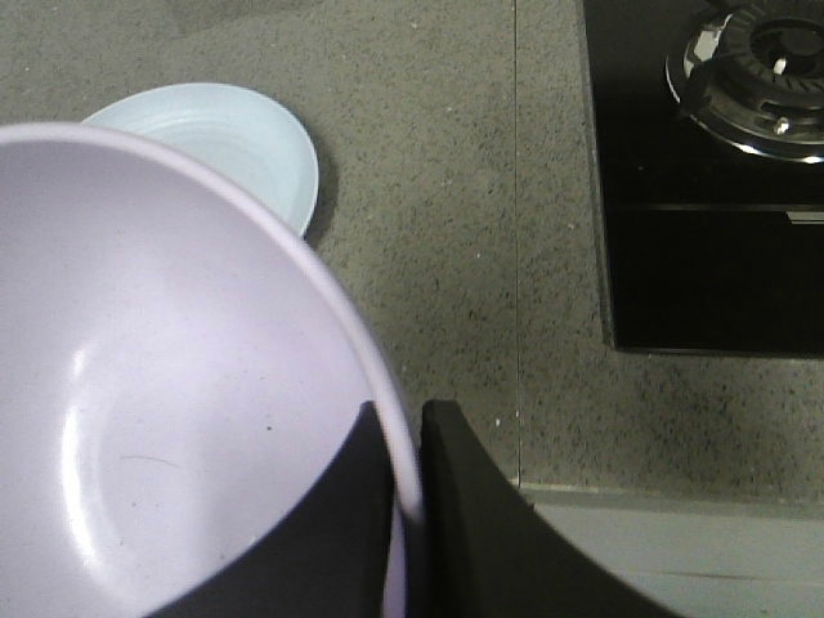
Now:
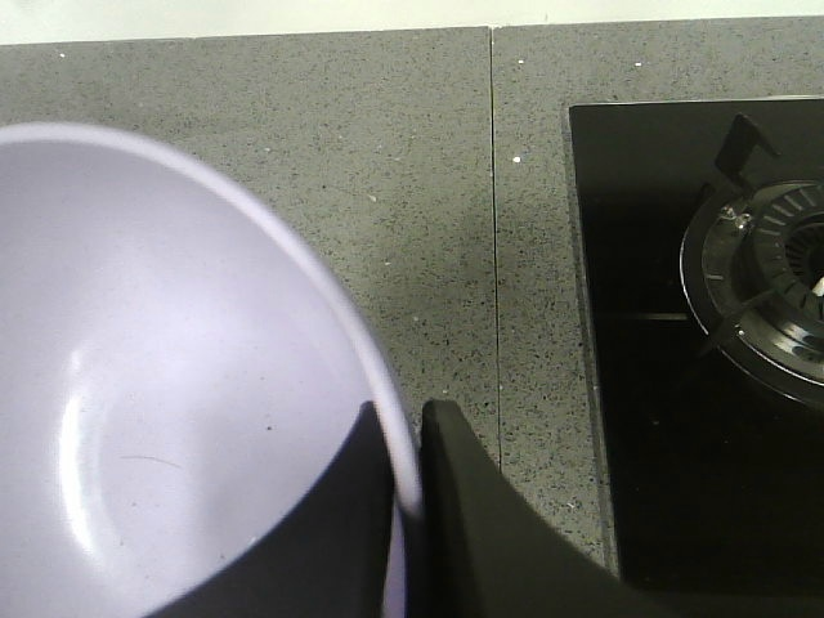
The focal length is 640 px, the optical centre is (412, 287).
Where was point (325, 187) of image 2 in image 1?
[372, 21]
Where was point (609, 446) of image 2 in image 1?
[603, 186]
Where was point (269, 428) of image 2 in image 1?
moved
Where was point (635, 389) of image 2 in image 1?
[626, 149]
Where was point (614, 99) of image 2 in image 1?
out of view
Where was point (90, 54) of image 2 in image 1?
out of view
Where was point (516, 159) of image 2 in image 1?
out of view
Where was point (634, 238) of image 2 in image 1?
[630, 49]
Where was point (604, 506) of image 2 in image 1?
[597, 225]
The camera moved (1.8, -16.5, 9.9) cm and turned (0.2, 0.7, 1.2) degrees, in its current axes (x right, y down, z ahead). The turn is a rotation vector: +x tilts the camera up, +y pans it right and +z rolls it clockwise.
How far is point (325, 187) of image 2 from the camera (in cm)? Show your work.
Match in image 1: (372, 21)
Lens distortion: small
With the camera's turn undone = (372, 21) rotated by (-0.2, -0.7, -1.2) degrees = (359, 24)
Disparity in y = 24 - 187 = -163 px
Pixels from centre = 24 - 287 = -263 px
Depth = (focal length * move down - pixels from centre * move ahead) / disparity = (640 * (-16.5) - (-263) * 9.9) / (-163) = (-10560 - (-2603.7)) / (-163) = -7956.3 / (-163) = 48.8 cm
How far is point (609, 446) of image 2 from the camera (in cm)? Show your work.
Match in image 1: (603, 186)
Lens distortion: small
With the camera's turn undone = (603, 186) rotated by (-0.2, -0.7, -1.2) degrees = (592, 185)
Disparity in y = 185 - 446 = -261 px
Pixels from centre = 185 - 287 = -102 px
Depth = (focal length * move down - pixels from centre * move ahead) / disparity = (640 * (-16.5) - (-102) * 9.9) / (-261) = (-10560 - (-1009.8)) / (-261) = -9550.2 / (-261) = 36.6 cm
